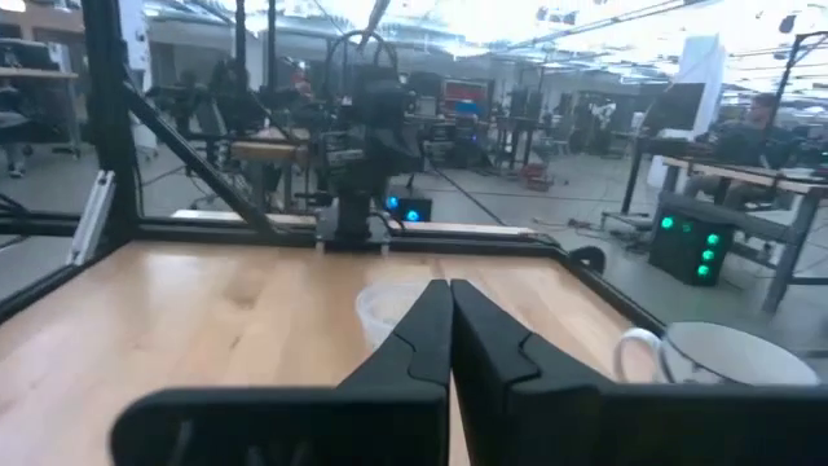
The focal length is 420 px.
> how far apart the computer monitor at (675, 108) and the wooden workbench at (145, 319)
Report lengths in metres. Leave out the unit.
4.471
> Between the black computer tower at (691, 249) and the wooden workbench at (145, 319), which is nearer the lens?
wooden workbench
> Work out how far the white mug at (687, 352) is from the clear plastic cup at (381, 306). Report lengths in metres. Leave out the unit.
0.281
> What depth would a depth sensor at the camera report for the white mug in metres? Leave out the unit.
0.278
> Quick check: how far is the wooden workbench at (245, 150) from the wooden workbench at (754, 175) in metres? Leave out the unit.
3.254
